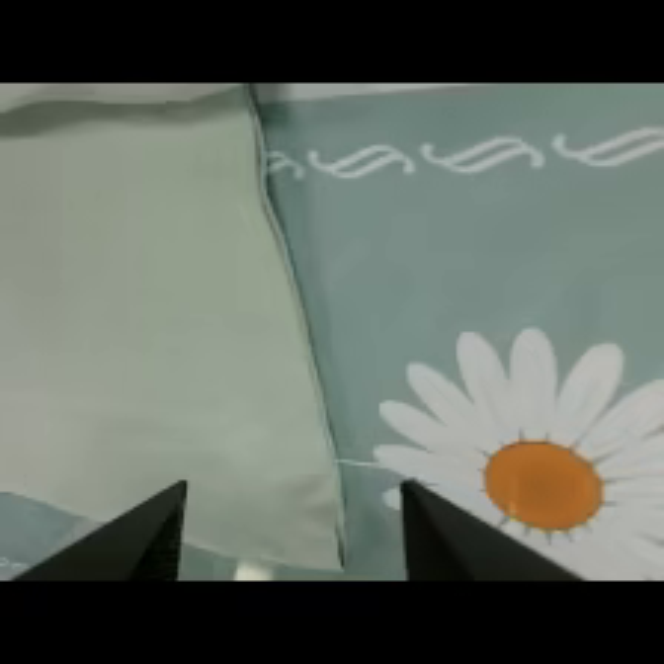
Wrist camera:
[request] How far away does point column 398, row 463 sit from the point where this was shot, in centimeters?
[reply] The depth is 25.3 cm.
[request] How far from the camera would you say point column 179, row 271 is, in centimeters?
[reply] 25.1 cm from the camera.
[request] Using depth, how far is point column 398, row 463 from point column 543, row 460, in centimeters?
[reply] Close to 5.1 cm.
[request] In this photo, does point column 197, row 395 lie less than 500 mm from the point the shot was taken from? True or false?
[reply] true
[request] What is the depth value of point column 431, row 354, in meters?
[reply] Depth: 0.225 m.
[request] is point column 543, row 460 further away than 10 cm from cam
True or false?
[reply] true
